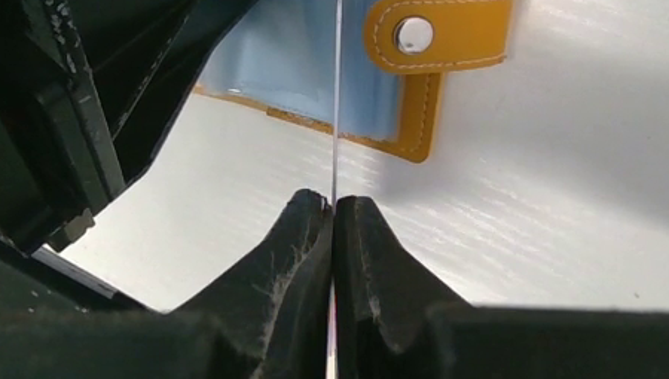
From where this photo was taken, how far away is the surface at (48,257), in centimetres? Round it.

That's 33cm.

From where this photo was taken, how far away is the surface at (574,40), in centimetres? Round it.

That's 16cm.

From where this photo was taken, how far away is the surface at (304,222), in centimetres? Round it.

That's 12cm.

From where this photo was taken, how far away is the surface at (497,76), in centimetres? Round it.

That's 17cm.

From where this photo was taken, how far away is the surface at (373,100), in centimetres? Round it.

That's 19cm.

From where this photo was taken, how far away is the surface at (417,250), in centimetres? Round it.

That's 21cm.

